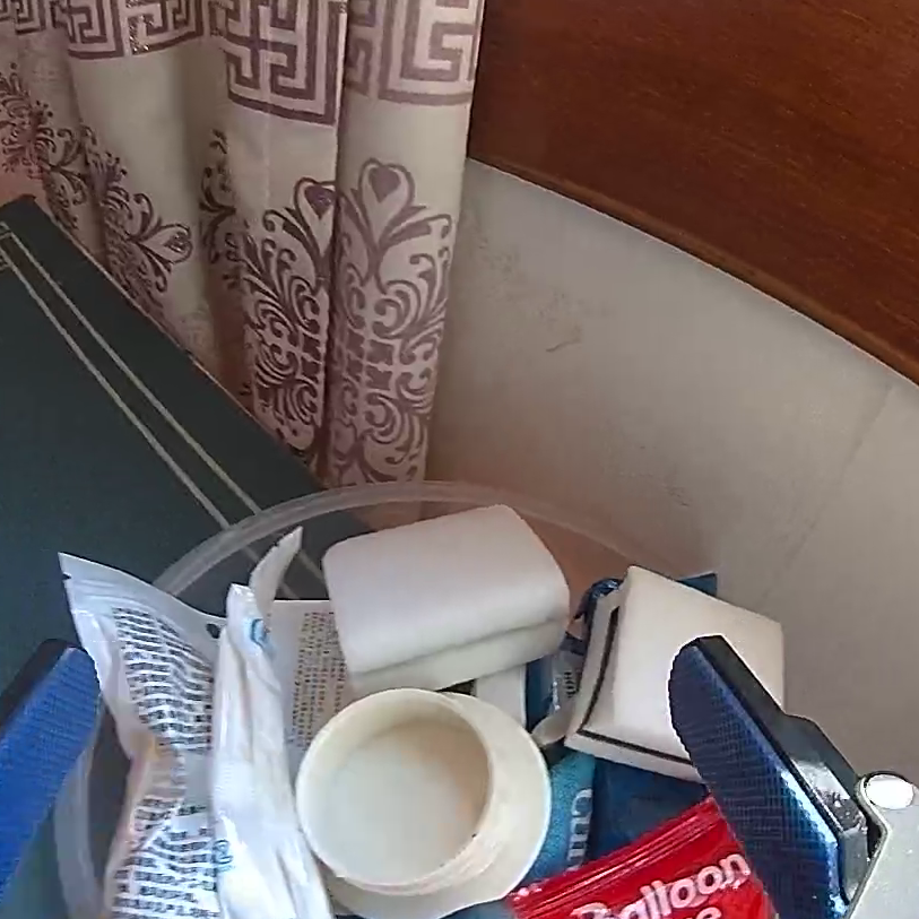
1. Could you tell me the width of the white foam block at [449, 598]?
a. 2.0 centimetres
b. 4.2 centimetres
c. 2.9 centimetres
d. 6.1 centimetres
d. 6.1 centimetres
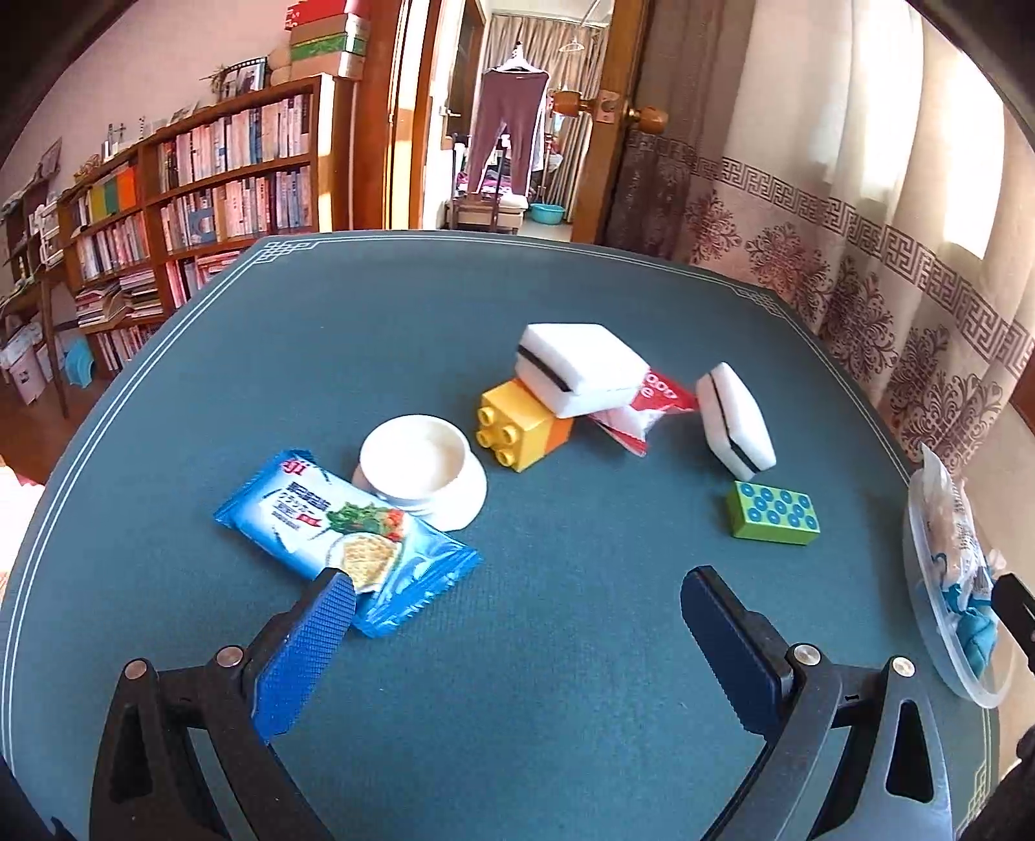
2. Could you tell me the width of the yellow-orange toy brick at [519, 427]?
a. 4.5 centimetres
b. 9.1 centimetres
a. 4.5 centimetres
